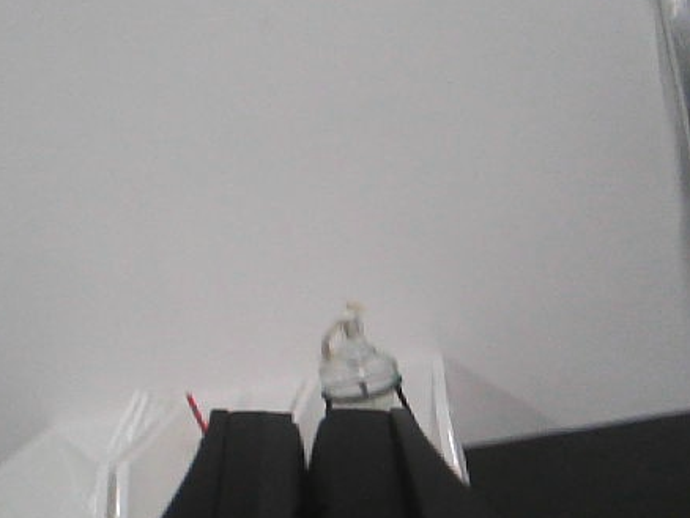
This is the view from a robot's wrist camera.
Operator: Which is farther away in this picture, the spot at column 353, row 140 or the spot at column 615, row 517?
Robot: the spot at column 353, row 140
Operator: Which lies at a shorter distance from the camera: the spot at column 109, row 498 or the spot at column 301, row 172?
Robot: the spot at column 109, row 498
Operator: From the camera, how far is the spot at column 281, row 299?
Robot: 89.3 cm
